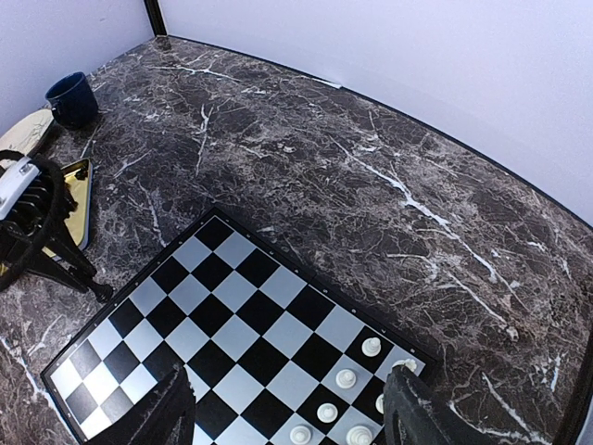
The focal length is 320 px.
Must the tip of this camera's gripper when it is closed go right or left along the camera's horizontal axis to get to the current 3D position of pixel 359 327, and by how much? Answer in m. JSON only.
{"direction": "right", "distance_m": 0.061}

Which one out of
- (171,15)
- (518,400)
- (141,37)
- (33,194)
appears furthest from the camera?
(141,37)

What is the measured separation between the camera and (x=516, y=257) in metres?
0.298

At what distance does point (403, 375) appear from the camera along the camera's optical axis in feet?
0.274

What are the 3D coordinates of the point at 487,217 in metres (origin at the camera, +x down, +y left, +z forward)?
(-0.007, -0.240, 0.331)

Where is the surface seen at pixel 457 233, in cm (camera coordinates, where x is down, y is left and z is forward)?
(1.1, -19.0, 32.3)

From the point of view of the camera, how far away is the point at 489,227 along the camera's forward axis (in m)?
0.323

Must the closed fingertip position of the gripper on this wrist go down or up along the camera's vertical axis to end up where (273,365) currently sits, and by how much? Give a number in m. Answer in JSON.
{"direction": "down", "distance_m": 0.066}

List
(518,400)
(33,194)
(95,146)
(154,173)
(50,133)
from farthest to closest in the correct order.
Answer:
(50,133) > (95,146) > (154,173) > (518,400) > (33,194)

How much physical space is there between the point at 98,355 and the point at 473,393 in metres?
0.352

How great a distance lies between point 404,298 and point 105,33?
0.941 meters

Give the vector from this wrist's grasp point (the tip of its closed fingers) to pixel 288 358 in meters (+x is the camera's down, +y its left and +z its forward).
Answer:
(0.060, 0.000, 0.154)

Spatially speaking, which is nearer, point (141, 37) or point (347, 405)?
point (347, 405)

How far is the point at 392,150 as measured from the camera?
40.3 cm

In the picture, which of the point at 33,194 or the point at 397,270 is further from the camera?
the point at 397,270

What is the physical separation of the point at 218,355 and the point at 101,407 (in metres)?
0.127

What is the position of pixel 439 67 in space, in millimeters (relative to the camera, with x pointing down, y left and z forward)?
(-220, -214, 377)

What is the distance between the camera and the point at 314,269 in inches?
12.29

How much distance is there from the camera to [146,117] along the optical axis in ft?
1.627

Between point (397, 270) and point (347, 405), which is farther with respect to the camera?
point (397, 270)

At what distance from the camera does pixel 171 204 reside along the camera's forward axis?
0.374 meters

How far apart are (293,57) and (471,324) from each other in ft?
1.754

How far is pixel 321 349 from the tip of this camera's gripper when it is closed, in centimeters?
16.8

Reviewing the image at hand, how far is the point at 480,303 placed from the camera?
274mm

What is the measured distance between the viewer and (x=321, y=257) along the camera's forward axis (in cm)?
32.0

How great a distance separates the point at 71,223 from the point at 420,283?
43.9cm

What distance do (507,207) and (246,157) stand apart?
1.139 feet
